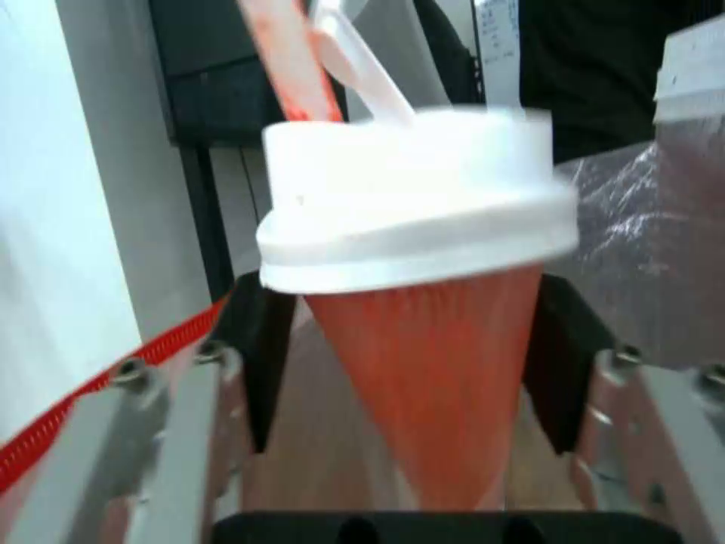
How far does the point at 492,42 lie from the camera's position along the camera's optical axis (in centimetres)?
218.4

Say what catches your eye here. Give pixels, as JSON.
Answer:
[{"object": "red cup", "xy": [430, 363]}]

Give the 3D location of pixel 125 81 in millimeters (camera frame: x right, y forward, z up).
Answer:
(-457, 700, 276)

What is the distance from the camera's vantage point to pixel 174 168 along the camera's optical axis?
2.591ft

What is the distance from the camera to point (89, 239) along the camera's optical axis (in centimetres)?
67.1

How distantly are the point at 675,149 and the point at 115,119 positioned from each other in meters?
0.805

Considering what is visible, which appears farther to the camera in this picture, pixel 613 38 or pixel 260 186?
pixel 260 186

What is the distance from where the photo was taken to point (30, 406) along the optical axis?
78.9 centimetres

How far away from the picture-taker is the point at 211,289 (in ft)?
2.527

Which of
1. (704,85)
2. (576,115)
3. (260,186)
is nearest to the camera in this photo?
(704,85)

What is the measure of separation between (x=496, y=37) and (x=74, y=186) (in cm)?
221.0

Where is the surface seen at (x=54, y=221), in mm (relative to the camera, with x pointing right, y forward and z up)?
(-579, 684, 74)

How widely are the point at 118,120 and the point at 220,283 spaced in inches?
11.49

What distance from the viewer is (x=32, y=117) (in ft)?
2.125

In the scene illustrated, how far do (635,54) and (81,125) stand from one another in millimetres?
1014

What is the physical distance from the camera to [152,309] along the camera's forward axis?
2.352 feet

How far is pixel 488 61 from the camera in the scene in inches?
87.30
